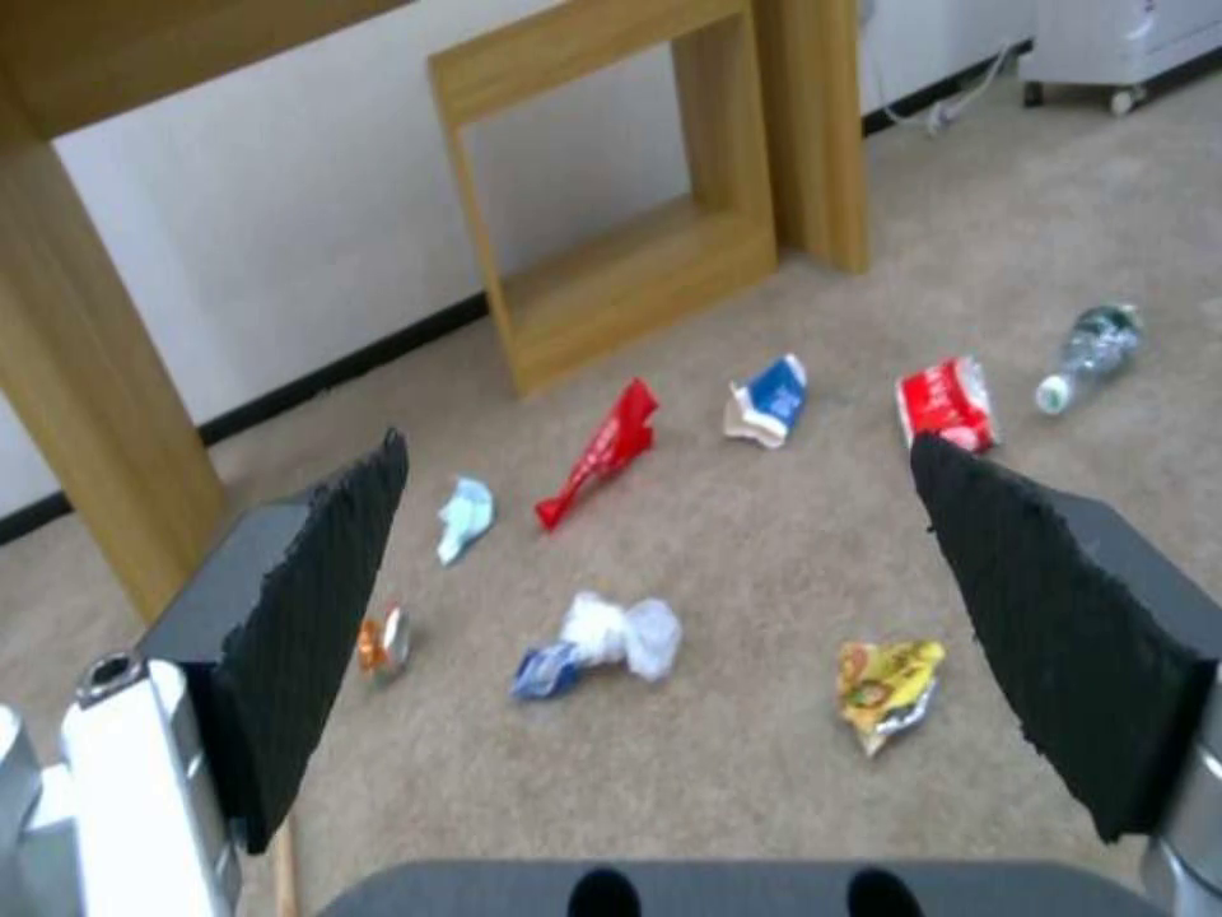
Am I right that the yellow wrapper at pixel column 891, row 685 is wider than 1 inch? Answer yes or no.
Yes.
